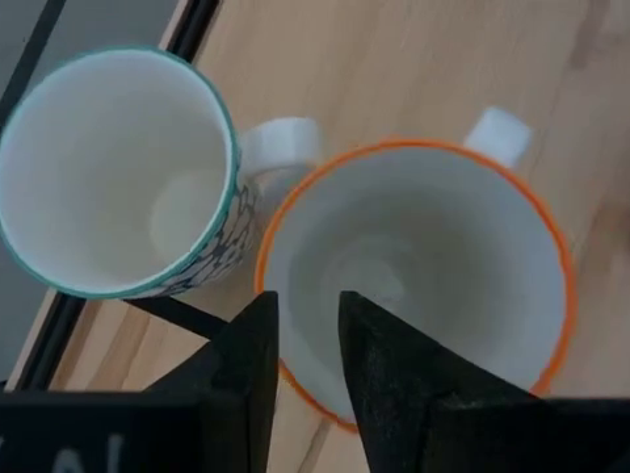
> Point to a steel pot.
I can't find the steel pot in this picture.
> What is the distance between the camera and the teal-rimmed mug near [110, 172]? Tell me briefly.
About 15 centimetres.
